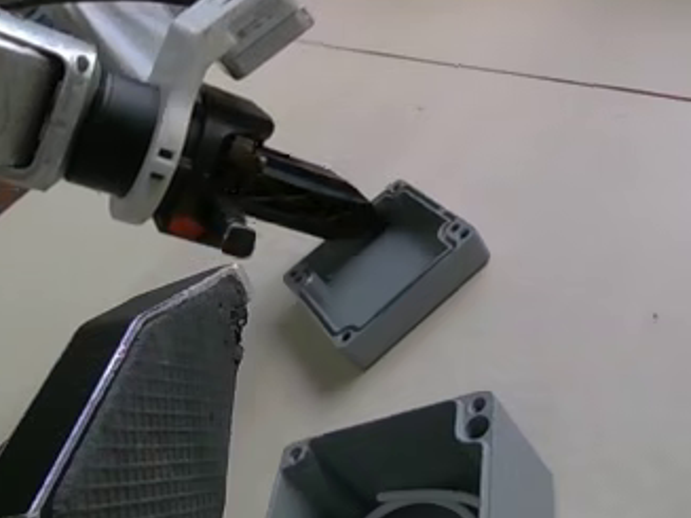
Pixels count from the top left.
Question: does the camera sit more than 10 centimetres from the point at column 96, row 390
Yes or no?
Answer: no

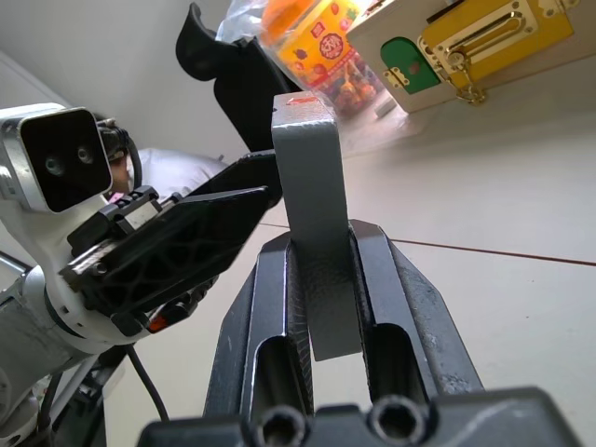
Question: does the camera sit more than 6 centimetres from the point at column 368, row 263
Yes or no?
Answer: yes

